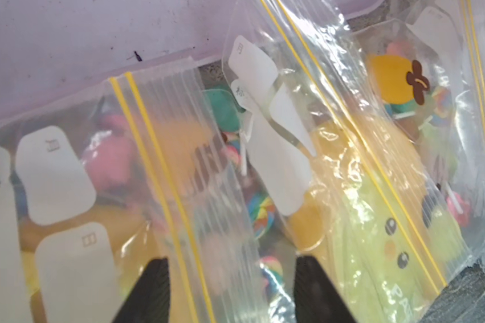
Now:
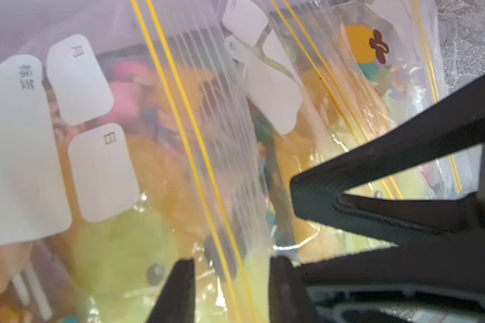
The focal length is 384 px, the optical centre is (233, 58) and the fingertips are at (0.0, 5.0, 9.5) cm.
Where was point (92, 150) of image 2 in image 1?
[66, 257]
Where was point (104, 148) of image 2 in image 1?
[81, 254]
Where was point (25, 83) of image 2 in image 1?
out of view
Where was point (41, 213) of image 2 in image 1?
out of view
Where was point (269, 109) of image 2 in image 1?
[272, 185]
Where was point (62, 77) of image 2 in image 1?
[33, 171]
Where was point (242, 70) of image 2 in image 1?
[249, 120]
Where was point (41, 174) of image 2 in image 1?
out of view
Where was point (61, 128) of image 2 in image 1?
[30, 229]
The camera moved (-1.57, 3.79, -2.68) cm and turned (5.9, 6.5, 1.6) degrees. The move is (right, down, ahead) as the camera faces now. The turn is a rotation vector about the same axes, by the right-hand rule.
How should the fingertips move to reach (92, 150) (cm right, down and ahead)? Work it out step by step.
Same point in image 1: (66, 257)
Lens distortion: small
Corrected for the turn = (66, 257) rotated by (-5.9, -6.5, -1.6) degrees = (5, 331)
Parallax in y = 331 - 150 = 181 px
Pixels from centre = 331 - 58 = 273 px
Depth = (focal length · move down - pixels from centre · move ahead) / parallax = (384 · 3.79 - 273 · (-2.68)) / 181 = (1455.36 - (-731.64)) / 181 = 2187 / 181 = 12.1 cm
Right of the camera ≈ -4.5 cm
Down from the camera ≈ 2.7 cm
Offset = (right, down, depth) - fingertips = (-4.5, 2.7, 12.1) - (0.0, 5.0, 9.5) = (-4.5, -2.3, 2.6) cm
Would closing now pinch that exact spot? no
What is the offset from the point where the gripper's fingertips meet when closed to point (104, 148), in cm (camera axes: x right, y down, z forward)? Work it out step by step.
Same point in image 1: (81, 254)
Lens distortion: small
Corrected for the turn = (81, 254) rotated by (-5.9, -6.5, -1.6) degrees = (23, 325)
Parallax in y = 325 - 148 = 177 px
Pixels from centre = 325 - 58 = 267 px
Depth = (focal length · move down - pixels from centre · move ahead) / parallax = (384 · 3.79 - 267 · (-2.68)) / 177 = (1455.36 - (-715.56)) / 177 = 2170.92 / 177 = 12.3 cm
Right of the camera ≈ -4.2 cm
Down from the camera ≈ 2.7 cm
Offset = (right, down, depth) - fingertips = (-4.2, 2.7, 12.3) - (0.0, 5.0, 9.5) = (-4.2, -2.3, 2.8) cm
Would closing now pinch that exact spot? no
